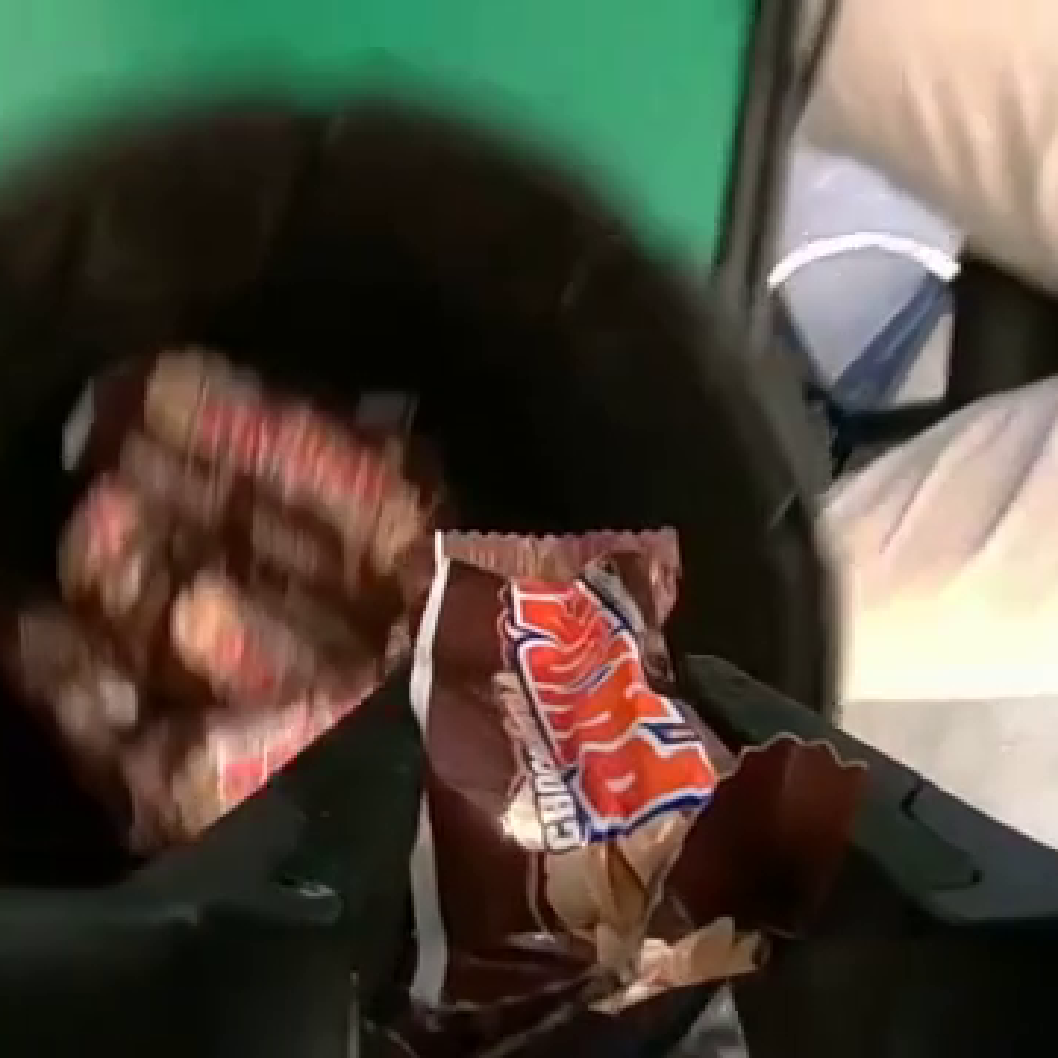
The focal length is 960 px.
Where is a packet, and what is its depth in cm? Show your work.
Pixel: (630, 847)
Edge pixels: (428, 792), (857, 809)
Span in the image = √((857 - 428)² + (809 - 792)²) = 429 px
Real span ≈ 3.5 cm
Distance = focal length · real span / span in the image = 960 · 3.5 / 429 = 7.8 cm
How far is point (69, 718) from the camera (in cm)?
21.0
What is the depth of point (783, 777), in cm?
7.2
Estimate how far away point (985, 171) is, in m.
0.63
